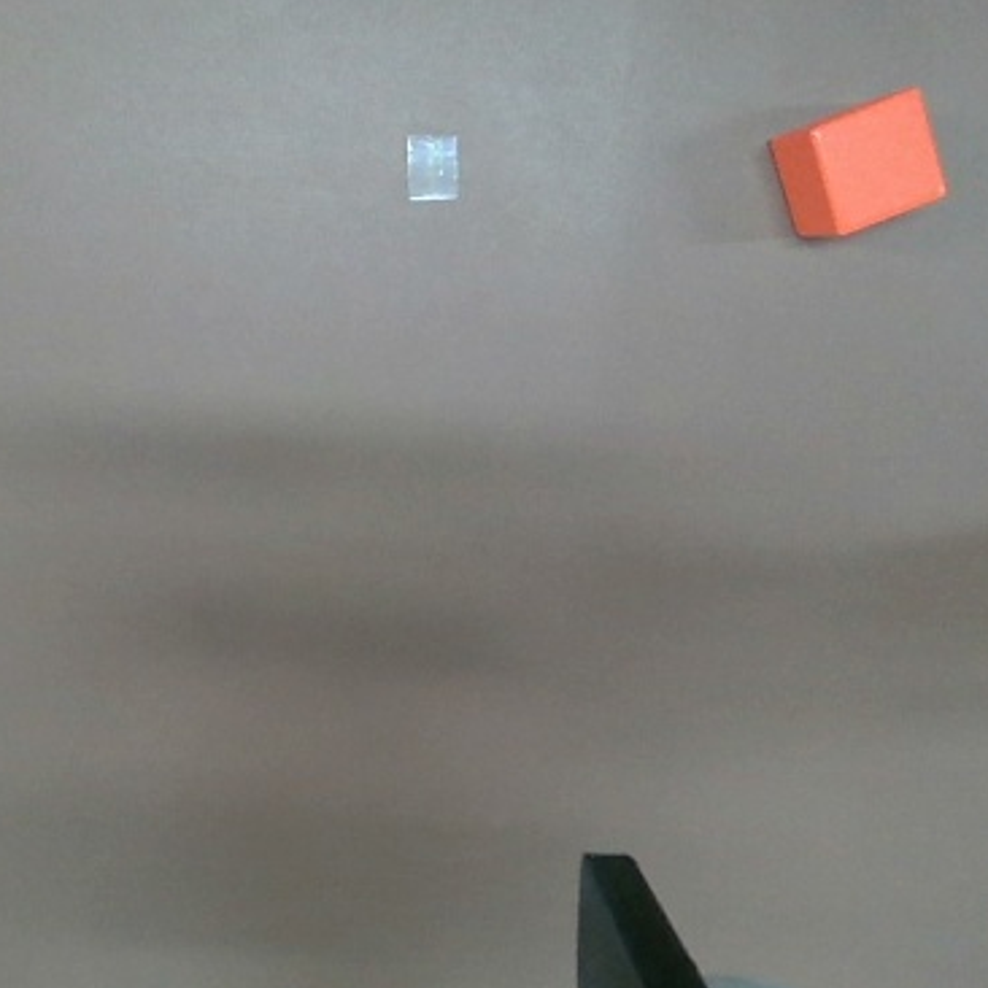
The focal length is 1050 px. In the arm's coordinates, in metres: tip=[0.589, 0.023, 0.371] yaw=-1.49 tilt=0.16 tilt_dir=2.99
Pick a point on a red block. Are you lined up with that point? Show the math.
Red block: at (857, 171)
Where the gripper would land: (346, 426)
Gap right in the picture ~ 0.227 m
Gap up in the picture ~ 0.119 m
Picture right, in the arm's axes = (cos(yaw), sin(yaw)) = (cos(-1.49), sin(-1.49)) = (0.081, -0.997)
Picture up, in the arm's axes = (-sin(yaw), cos(yaw)) = (0.997, 0.081)
Move = gap right * picture right + gap up * picture up = 0.227 * (0.081, -0.997) + 0.119 * (0.997, 0.081) = (0.137, -0.217) m
Goal = tip + move = (0.589, 0.023) + (0.137, -0.217) = (0.726, -0.194) m
Length of the move = sqrt(0.137**2 + (-0.217)**2) = 0.257 m
Lined up (within 0.02 m)? 0.257 >= 0.02, so no
